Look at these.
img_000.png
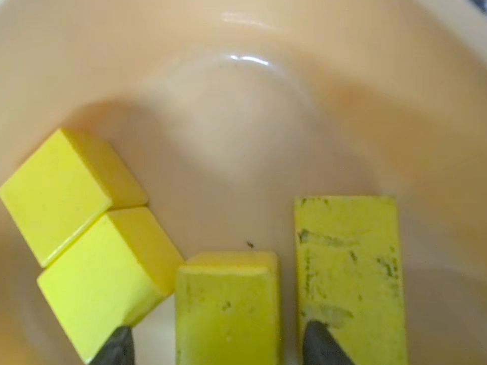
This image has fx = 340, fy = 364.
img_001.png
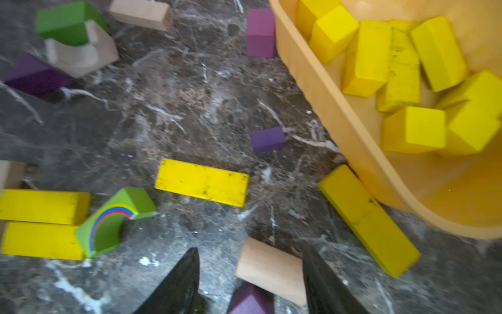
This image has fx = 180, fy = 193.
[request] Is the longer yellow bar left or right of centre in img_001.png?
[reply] left
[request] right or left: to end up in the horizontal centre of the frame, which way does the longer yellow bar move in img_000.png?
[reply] left
